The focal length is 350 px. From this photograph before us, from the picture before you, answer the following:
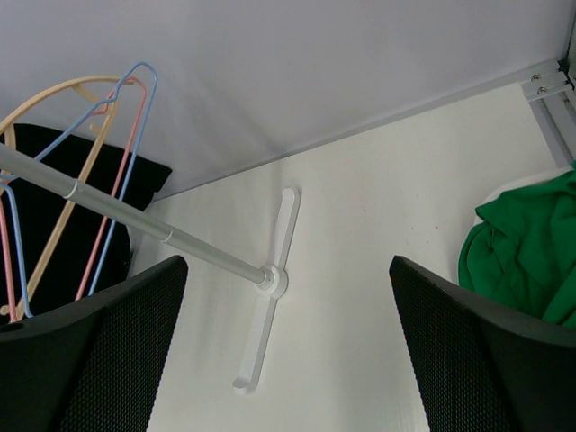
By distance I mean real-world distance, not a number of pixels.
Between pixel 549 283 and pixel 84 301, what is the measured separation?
405mm

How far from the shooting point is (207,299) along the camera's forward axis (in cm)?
69.9

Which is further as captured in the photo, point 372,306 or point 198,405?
point 198,405

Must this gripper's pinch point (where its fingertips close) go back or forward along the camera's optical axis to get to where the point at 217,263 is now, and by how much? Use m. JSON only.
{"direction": "forward", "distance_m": 0.365}

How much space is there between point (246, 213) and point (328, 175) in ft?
0.636

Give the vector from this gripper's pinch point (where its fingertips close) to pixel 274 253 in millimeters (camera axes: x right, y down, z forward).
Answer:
(-32, 47, 503)

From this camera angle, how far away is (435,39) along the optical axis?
21.47 inches

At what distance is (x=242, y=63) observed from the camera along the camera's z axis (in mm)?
576

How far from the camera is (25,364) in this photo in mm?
61

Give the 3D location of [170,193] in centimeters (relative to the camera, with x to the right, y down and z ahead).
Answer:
(-31.3, -6.4, 90.6)

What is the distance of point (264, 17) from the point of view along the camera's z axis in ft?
1.666

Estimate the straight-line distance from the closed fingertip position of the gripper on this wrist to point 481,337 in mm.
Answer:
83

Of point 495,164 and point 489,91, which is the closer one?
point 495,164

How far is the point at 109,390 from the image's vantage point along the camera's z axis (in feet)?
0.292

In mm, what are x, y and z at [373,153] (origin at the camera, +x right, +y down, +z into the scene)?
(152, -123, 662)

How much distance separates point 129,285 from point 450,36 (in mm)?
608

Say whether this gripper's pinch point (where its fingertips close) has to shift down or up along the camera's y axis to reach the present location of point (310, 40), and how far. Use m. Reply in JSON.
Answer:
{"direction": "up", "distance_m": 0.293}

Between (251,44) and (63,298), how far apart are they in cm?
56.9

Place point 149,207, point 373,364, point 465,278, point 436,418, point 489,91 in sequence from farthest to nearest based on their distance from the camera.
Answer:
point 149,207, point 489,91, point 373,364, point 465,278, point 436,418

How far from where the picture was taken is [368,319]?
1.748 ft

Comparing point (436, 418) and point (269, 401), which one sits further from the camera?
point (269, 401)

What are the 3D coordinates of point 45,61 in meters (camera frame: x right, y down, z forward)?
(-0.397, -0.252, 0.559)

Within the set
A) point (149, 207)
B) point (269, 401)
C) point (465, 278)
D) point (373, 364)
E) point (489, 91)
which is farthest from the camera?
point (149, 207)

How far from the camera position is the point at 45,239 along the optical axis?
62.9 centimetres

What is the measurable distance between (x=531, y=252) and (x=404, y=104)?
388 mm

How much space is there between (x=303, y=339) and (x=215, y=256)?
7.92 inches

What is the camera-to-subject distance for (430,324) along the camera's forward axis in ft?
0.355
